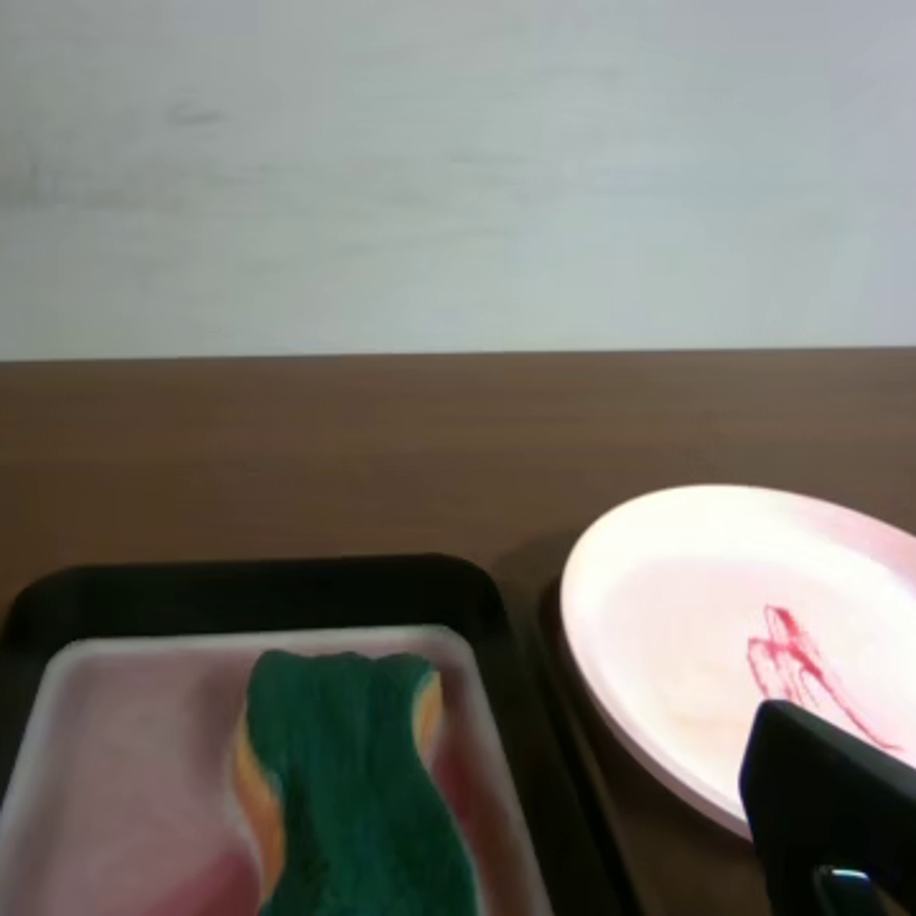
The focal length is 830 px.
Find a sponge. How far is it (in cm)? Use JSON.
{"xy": [349, 818], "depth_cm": 24.0}
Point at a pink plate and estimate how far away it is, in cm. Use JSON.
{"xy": [751, 596], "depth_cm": 36.0}
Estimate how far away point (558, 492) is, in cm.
46.8
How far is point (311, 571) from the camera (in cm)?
34.8
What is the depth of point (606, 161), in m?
0.582
